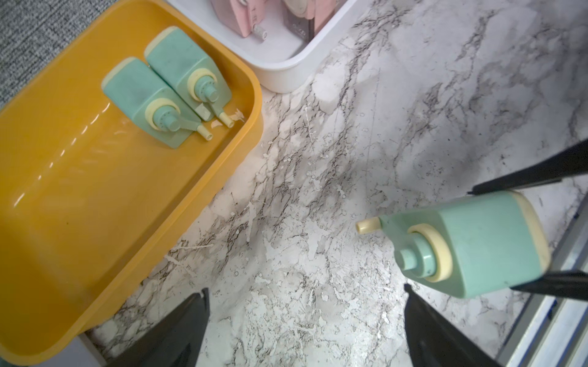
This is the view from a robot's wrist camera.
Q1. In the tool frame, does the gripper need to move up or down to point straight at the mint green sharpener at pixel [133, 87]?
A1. up

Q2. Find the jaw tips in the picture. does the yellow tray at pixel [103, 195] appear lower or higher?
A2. higher

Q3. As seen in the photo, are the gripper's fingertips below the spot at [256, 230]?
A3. yes

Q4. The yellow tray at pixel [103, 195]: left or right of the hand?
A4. left

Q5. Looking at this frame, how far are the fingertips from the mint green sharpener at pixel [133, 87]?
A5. 0.254 m

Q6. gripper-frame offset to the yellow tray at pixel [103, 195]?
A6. left 0.265 m, down 0.046 m, forward 0.178 m

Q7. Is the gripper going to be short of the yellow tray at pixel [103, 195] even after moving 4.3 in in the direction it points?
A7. yes

